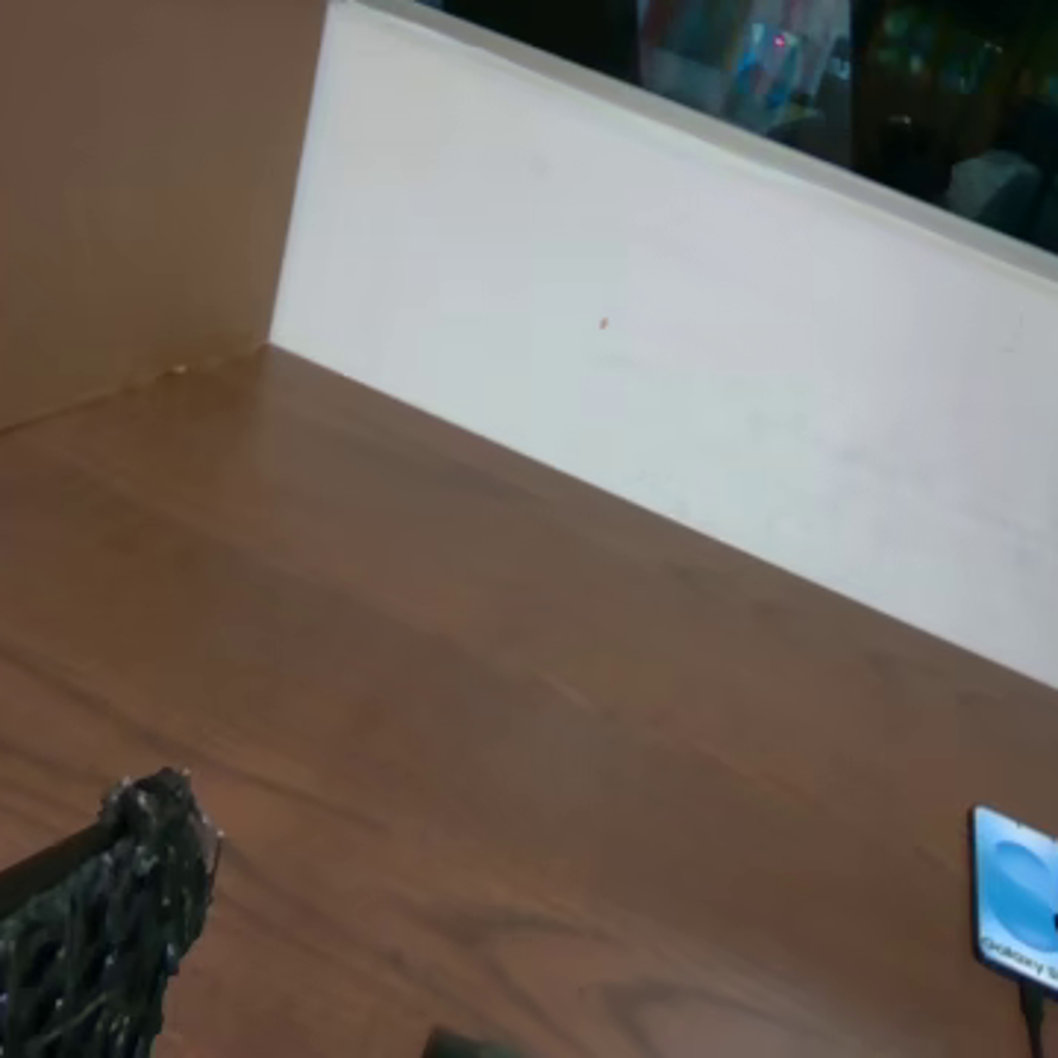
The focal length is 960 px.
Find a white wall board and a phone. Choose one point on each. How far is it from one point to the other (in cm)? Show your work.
White wall board: pixel (865, 442), depth: about 92.0 cm
Phone: pixel (1021, 894), depth: about 65.9 cm
Offset in the image plane: about 34.0 cm
Depth offset = 92.0 - 65.9 = 26.1 cm
Distance = sqrt(offset in the image plane^2 + depth offset^2) = sqrt(34.0^2 + 26.1^2) = 42.9 cm
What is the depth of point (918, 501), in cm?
92.8
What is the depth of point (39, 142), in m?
0.651
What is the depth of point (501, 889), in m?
0.529
